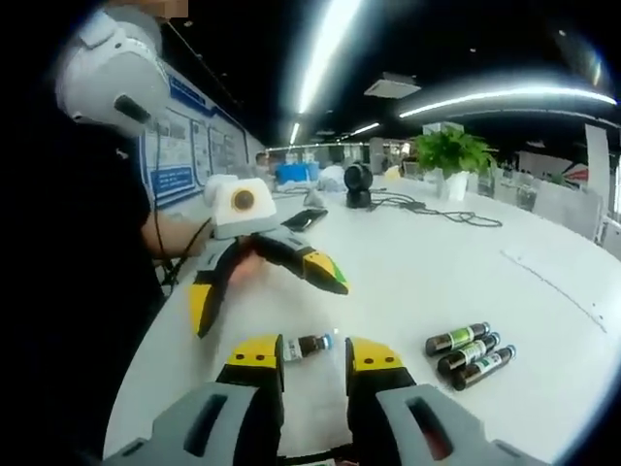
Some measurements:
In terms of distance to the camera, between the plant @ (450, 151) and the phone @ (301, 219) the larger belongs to the plant.
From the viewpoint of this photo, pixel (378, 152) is 556.5 cm away.
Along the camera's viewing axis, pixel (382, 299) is 22.2 cm out.
